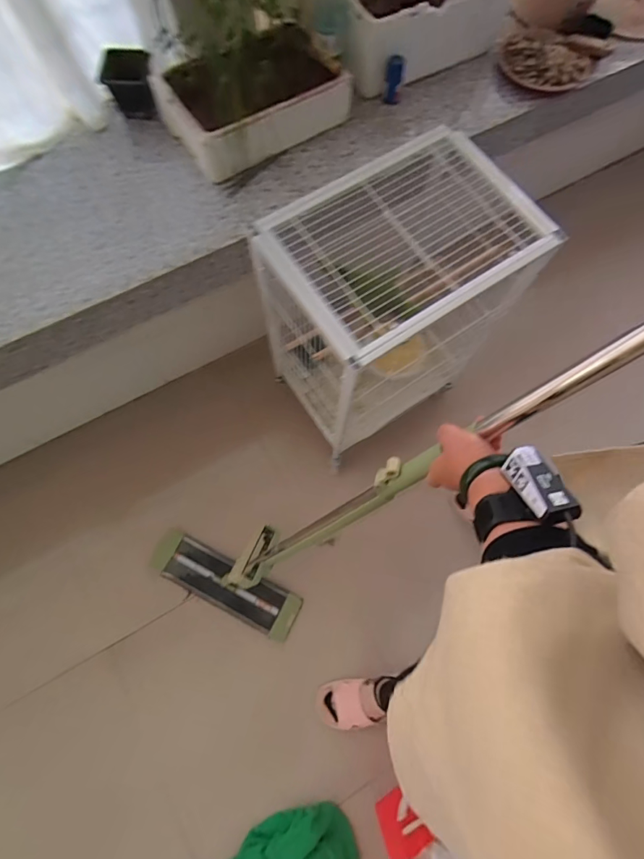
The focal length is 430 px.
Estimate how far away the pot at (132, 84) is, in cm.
86.1
